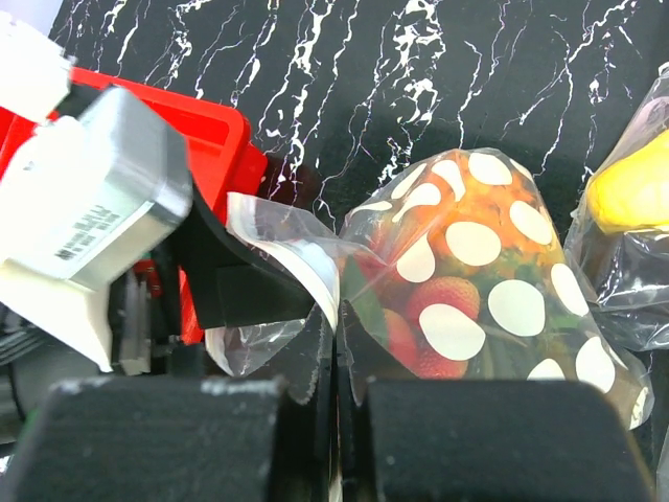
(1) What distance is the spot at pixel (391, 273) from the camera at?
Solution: It's 19.2 centimeters away.
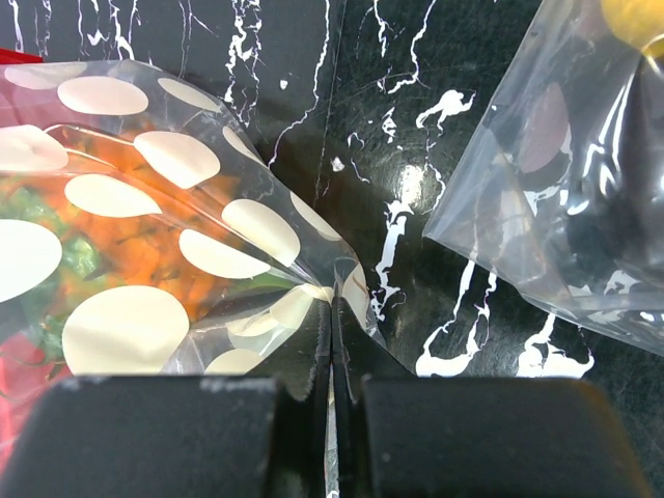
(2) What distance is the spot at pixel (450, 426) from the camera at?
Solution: It's 3.1 centimeters away.
